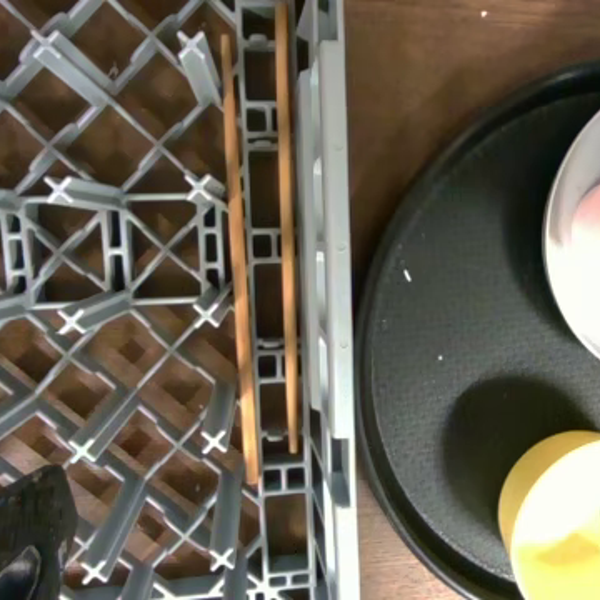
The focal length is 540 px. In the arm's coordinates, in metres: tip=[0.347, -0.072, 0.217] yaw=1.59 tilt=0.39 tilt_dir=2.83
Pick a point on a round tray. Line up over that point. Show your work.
Round tray: at (484, 380)
Where the gripper would land: (291, 328)
Offset right in the picture ≈ 0.120 m
Offset up in the picture ≈ -0.036 m
Picture right, in the arm's axes = (cos(yaw), sin(yaw)) = (cos(1.59), sin(1.59)) = (-0.019, 1.000)
Picture up, in the arm's axes = (-sin(yaw), cos(yaw)) = (-1.000, -0.019)
Move = offset right × picture right + offset up × picture up = 0.120 × (-0.019, 1.000) + (-0.036) × (-1.000, -0.019) = (0.034, 0.121) m
New position = tip + move = (0.347, -0.072) + (0.034, 0.121) = (0.381, 0.049) m
Length of the move = √(0.034² + 0.121²) = 0.126 m
Lined up before moving (within 0.02 m)? 0.126 ≥ 0.02, so no
